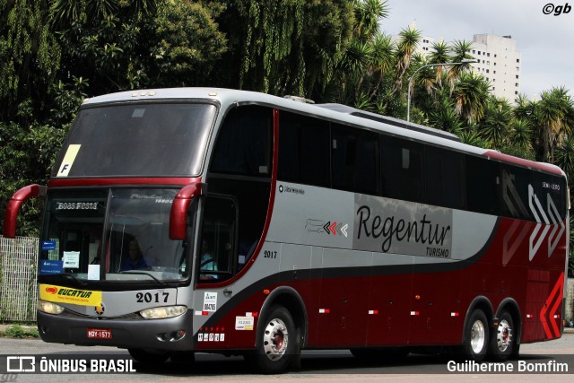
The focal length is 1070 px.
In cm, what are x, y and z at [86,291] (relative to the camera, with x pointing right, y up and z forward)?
(-265, -132, 1412)

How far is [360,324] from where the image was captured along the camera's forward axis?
1727 centimetres

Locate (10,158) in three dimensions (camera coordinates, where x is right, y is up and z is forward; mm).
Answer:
(-7297, 875, 28172)

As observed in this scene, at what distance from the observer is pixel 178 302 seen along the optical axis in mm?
13656

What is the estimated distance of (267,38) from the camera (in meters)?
31.4

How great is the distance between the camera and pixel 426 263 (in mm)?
19156

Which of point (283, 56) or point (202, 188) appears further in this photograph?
point (283, 56)

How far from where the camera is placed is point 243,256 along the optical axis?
575 inches

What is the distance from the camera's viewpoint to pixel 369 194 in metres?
17.4

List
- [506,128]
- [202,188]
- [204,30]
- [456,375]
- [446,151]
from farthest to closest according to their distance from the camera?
[506,128], [204,30], [446,151], [456,375], [202,188]

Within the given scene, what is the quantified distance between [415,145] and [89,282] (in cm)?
720

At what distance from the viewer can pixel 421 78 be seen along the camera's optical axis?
5134cm

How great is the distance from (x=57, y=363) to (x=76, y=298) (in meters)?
1.48

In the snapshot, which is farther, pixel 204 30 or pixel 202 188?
pixel 204 30

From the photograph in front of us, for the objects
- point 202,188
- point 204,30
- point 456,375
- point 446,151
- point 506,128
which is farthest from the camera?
point 506,128

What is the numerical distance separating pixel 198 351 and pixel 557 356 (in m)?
12.5

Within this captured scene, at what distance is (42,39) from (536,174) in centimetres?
1326

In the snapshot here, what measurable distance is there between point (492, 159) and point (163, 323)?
9909 millimetres

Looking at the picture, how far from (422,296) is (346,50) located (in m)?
20.5

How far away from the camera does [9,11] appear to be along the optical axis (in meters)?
28.0

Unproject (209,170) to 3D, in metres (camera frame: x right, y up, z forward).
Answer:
(-1.02, 0.27, 14.03)

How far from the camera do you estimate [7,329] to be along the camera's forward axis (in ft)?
72.2

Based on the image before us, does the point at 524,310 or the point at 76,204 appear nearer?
the point at 76,204
